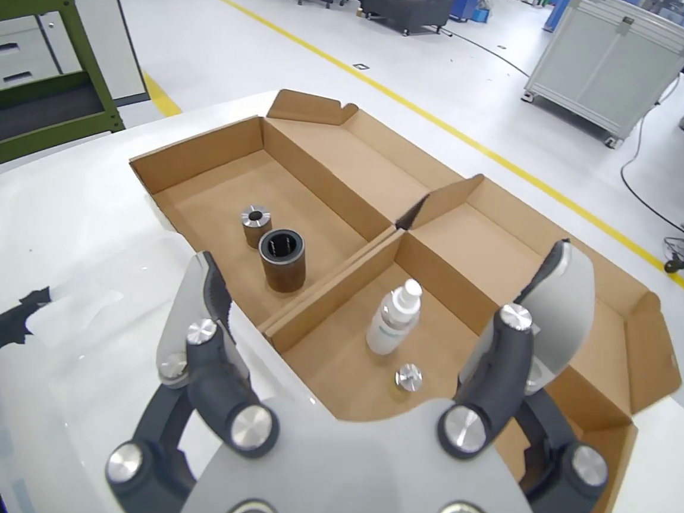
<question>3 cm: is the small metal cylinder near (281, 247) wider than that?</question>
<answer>Yes</answer>
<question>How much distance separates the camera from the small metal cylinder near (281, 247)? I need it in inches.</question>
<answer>It's 13.6 in away.</answer>
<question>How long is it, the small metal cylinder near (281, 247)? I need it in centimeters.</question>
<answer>close to 8.1 cm</answer>
